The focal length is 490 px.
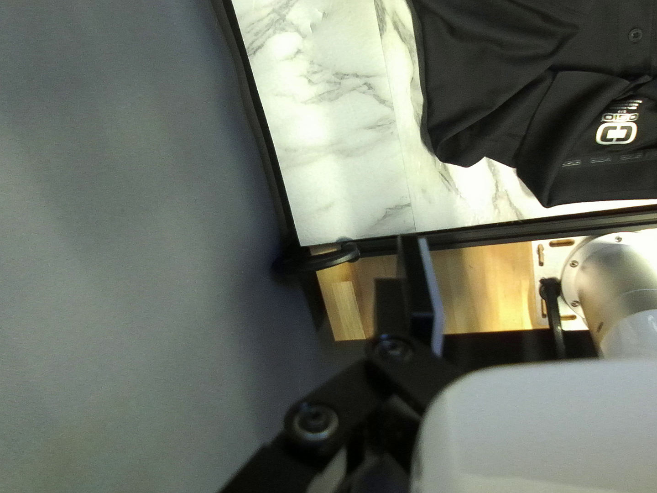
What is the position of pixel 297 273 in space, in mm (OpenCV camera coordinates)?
(-40, 35, 644)

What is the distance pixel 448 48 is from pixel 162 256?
0.352 metres

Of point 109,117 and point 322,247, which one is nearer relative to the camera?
point 109,117

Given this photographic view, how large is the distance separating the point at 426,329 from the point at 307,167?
1.740ft

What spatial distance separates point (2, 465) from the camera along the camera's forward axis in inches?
11.76

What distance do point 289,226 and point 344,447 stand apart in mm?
577

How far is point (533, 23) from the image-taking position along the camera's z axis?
0.488m

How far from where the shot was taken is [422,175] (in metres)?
0.587

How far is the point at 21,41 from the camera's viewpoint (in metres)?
0.345

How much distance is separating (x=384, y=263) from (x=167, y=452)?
343 mm

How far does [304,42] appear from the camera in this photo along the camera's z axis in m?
0.559

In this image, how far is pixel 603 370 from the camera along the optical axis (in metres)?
0.074

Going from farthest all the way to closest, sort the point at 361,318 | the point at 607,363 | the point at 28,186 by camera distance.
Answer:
the point at 361,318 > the point at 28,186 > the point at 607,363

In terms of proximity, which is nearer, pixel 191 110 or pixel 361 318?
pixel 191 110

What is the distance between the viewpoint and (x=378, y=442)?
10.1 cm

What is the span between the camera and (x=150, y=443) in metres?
0.415

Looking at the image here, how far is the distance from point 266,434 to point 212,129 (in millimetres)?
361

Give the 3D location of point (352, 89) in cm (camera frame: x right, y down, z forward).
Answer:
(2.8, -17.9, 56.6)

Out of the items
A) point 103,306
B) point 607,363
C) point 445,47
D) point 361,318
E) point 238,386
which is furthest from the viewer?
point 361,318

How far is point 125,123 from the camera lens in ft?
1.402

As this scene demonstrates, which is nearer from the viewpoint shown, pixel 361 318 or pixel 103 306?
pixel 103 306

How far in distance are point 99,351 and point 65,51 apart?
22.3 cm

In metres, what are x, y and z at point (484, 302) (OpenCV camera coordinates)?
(0.207, 0.075, 0.640)
